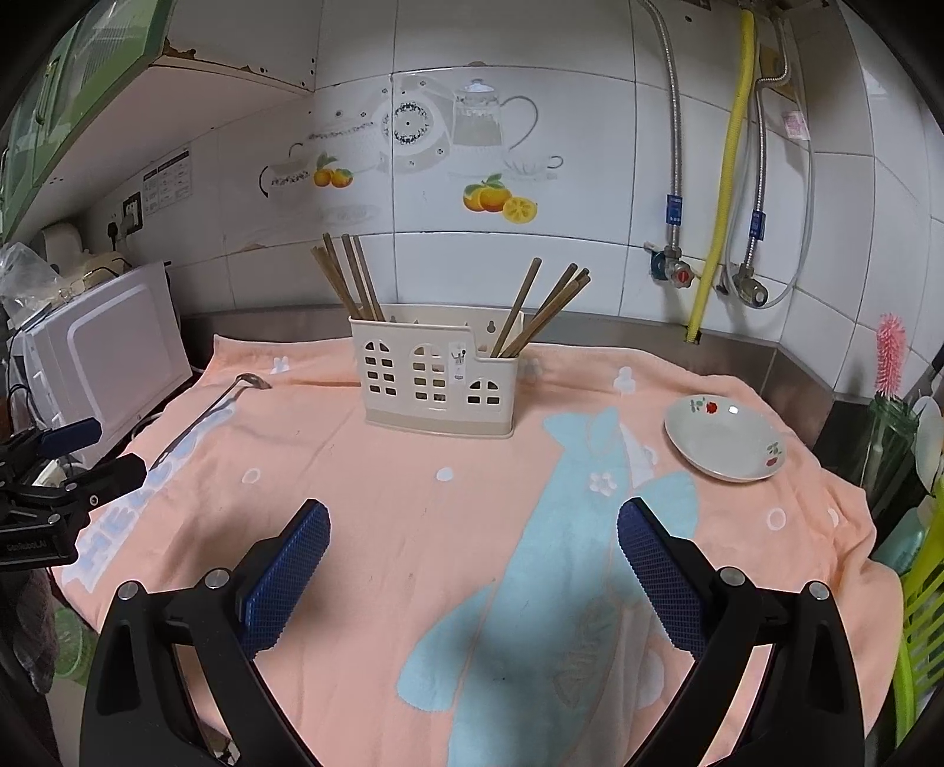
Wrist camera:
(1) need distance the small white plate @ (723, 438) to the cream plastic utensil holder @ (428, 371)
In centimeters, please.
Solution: 40.7 cm
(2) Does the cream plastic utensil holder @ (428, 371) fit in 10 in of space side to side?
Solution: yes
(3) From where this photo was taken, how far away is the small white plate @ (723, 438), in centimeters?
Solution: 41.6 cm
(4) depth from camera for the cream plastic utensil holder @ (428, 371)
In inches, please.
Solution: 15.9 in
